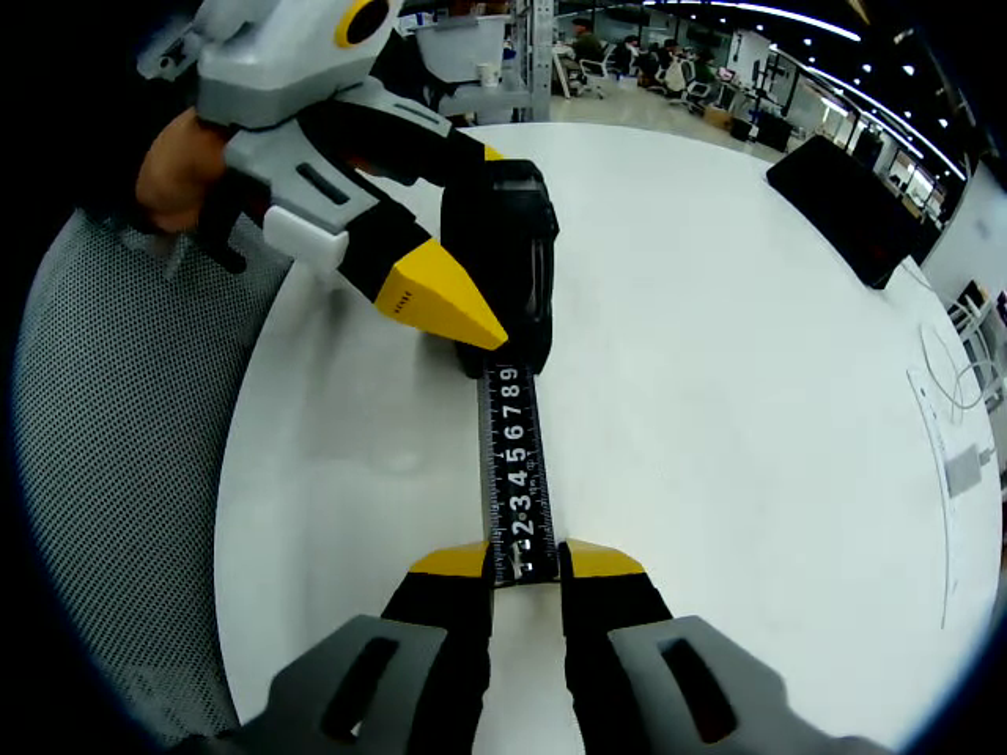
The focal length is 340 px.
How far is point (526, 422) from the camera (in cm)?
13.7
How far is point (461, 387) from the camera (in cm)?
16.2
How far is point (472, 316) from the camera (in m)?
0.109
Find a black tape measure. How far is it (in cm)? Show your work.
Location: (520, 515)
Endpoints: (485, 476), (545, 468)
Size in pixels = √((545 - 485)² + (476 - 468)²) = 61 px
Physical size ≈ 2.3 cm
Depth = focal length · physical size / size in pixels = 340 · 2.3 / 61 = 12.8 cm
